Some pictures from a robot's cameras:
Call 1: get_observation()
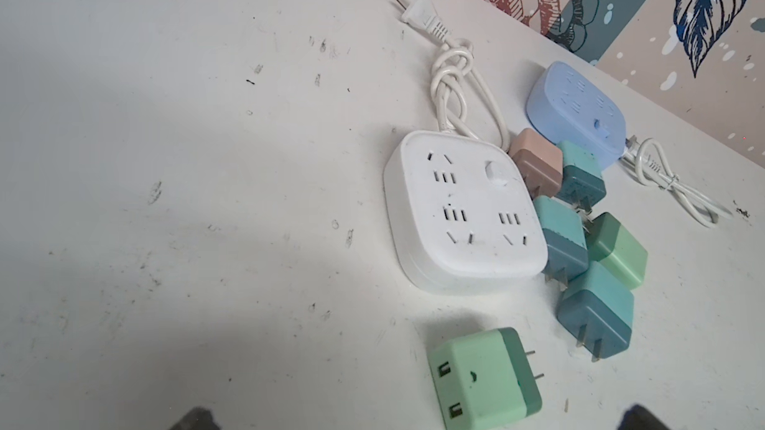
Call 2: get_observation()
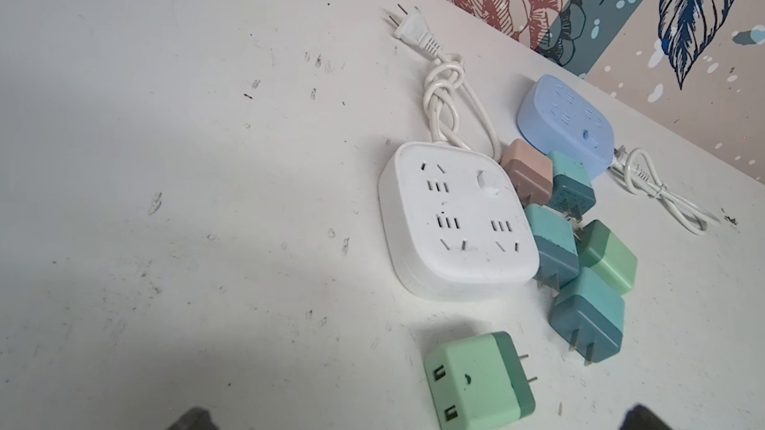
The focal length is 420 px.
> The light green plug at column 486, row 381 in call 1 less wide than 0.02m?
No.
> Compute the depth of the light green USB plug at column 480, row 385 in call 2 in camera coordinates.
0.206m or so.
